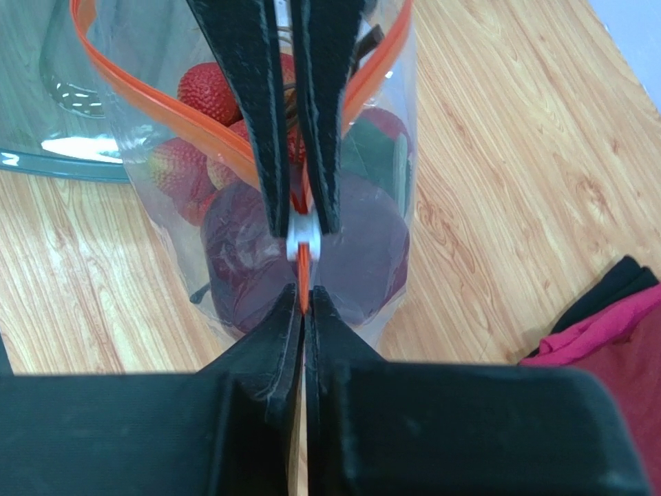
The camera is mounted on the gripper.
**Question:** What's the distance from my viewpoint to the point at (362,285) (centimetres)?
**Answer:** ~16.8 centimetres

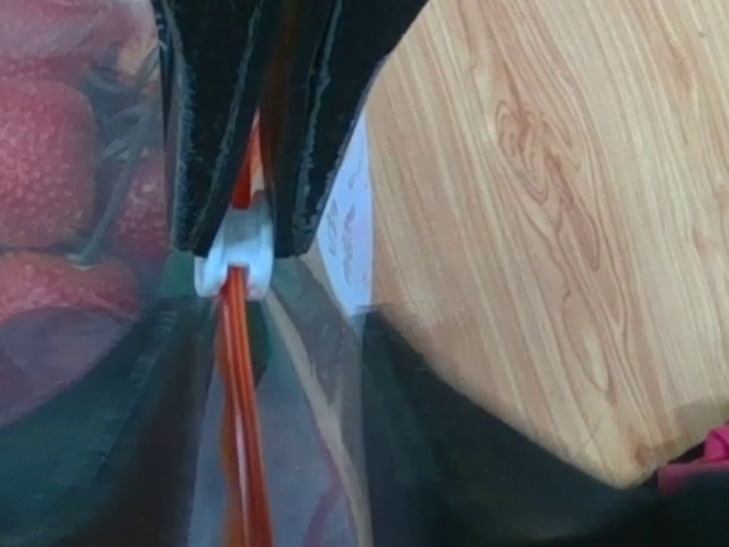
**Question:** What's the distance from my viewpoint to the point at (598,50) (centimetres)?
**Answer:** ~44.3 centimetres

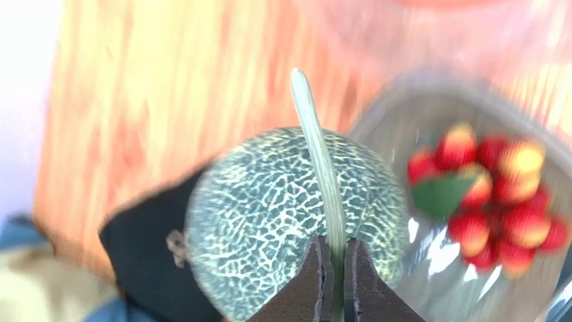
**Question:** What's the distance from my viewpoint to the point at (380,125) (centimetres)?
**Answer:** ~49.1 centimetres

